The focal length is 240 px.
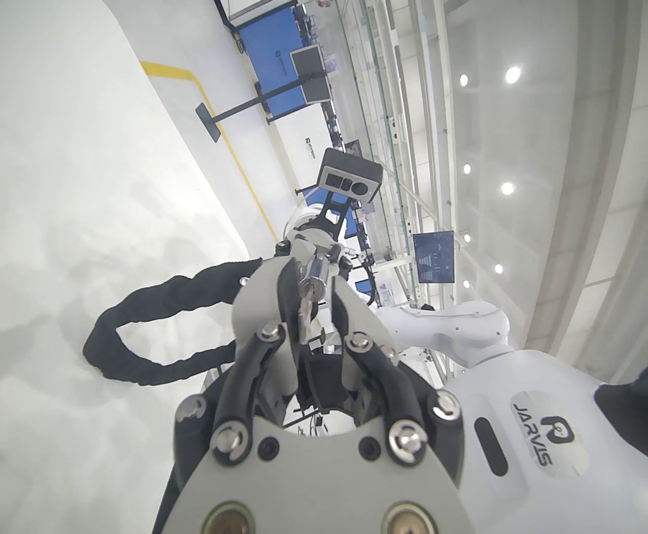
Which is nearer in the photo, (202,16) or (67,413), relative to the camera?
(67,413)

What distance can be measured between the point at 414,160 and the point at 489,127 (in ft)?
4.437

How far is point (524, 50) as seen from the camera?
9.041 feet

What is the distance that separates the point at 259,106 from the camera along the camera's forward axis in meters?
3.648

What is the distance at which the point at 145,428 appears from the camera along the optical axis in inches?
10.98

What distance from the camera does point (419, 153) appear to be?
471.7 cm

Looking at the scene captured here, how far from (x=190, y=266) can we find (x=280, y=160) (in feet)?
13.624

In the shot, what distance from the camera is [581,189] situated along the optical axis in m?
2.852

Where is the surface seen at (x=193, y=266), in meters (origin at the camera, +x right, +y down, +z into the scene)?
(-0.233, -0.020, 0.445)

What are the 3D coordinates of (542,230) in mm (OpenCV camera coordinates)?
(3290, -693, 3392)

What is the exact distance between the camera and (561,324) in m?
3.698

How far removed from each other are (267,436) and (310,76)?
2.488m

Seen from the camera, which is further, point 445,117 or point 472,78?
point 445,117

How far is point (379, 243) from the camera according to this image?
17.625 feet

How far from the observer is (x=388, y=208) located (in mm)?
5078

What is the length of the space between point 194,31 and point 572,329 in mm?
6390

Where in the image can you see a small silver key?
[305,316]

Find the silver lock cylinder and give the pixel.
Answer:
[315, 283]

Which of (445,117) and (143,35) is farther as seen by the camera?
(445,117)
